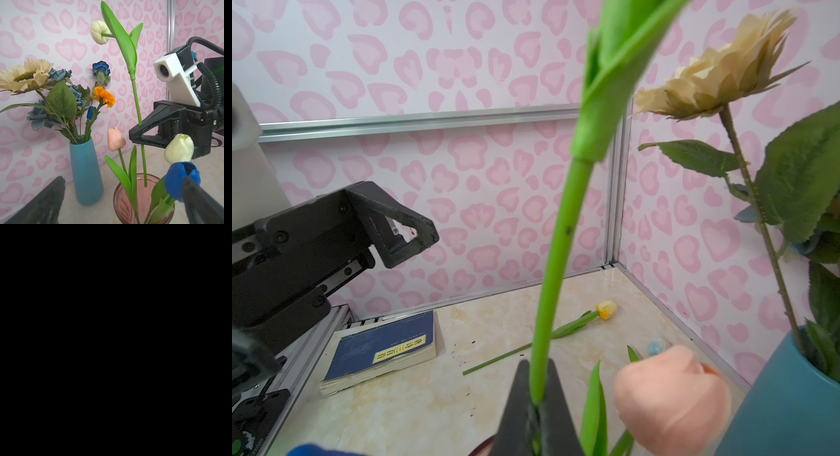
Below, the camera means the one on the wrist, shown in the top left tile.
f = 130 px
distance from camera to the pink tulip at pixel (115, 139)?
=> Close to 9.1 inches.
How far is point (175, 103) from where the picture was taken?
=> Roughly 8.1 inches.
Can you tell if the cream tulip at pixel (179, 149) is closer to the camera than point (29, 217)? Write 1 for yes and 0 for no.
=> 0
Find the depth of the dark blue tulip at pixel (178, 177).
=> It's about 4.8 inches away.
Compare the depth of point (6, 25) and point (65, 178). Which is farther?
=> The more distant is point (65, 178).
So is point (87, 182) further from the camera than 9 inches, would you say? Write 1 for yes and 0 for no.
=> 1
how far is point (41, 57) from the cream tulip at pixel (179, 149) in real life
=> Around 19.8 inches, point to point.
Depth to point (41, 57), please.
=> It's about 18.0 inches away.
